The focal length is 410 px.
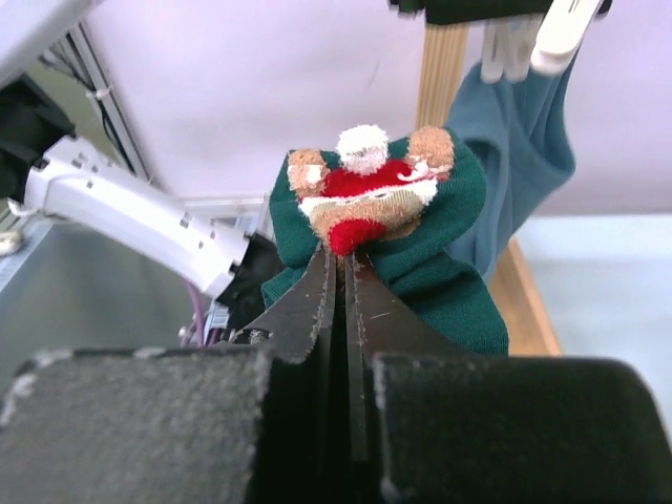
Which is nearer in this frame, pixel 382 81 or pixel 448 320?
pixel 448 320

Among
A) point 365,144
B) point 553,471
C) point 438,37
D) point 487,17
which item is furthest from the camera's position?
point 438,37

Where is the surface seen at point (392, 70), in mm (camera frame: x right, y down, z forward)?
(71, -257, 595)

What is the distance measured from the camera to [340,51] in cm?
58.3

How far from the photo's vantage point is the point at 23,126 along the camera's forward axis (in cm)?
31.1

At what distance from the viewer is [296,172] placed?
129 millimetres

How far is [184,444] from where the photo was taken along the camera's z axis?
0.033 metres

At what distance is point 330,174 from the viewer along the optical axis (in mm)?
127

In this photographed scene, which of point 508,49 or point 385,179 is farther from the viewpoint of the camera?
point 508,49

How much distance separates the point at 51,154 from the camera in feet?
1.082

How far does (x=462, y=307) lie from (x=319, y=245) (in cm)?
5.1

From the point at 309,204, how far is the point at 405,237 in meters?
0.033

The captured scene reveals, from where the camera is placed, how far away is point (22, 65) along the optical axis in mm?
267

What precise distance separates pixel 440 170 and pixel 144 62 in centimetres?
65.4

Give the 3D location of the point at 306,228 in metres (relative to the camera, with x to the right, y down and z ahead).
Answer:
(-0.013, -0.005, 0.132)

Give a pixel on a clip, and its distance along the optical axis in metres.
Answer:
(561, 36), 0.145 metres

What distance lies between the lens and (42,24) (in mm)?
247

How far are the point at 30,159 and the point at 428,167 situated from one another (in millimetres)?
349
